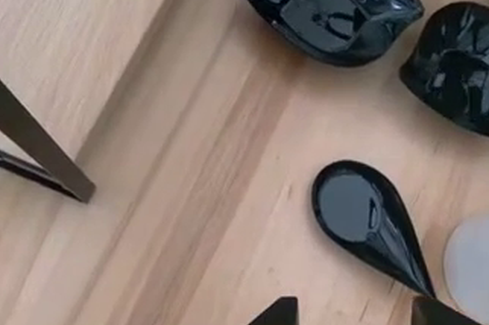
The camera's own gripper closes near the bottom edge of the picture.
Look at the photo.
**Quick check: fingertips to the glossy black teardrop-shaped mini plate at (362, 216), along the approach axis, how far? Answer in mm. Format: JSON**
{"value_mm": 174}

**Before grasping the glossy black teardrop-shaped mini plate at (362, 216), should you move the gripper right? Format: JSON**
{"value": true}

